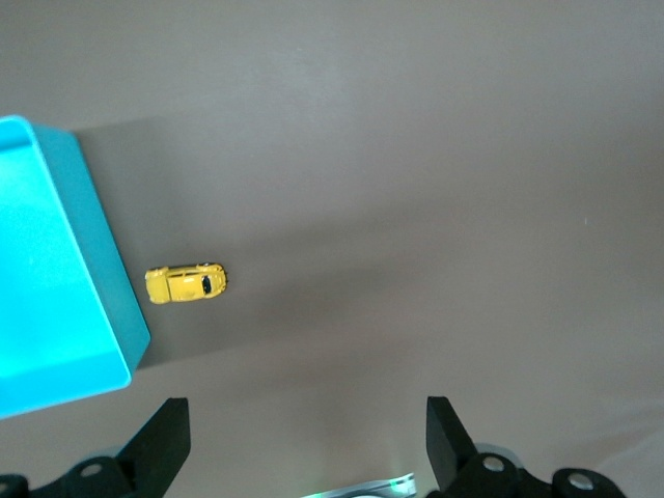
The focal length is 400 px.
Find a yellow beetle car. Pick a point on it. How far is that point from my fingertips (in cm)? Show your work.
Where the fingertips would meet: pixel (310, 405), depth ≈ 16.4 cm
Yellow beetle car: pixel (203, 280), depth ≈ 51.5 cm
Forward = object depth - fingertip depth = 51.5 - 16.4 = 35.1 cm
Right of the fingertips ≈ -15.8 cm
Down from the fingertips ≈ -2.7 cm
Total distance = √(forward² + right² + down²) = √(35.1² + (-15.8)² + (-2.7)²) = 38.6 cm
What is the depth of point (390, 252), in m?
0.57
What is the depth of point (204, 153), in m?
0.50
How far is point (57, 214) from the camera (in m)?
0.51
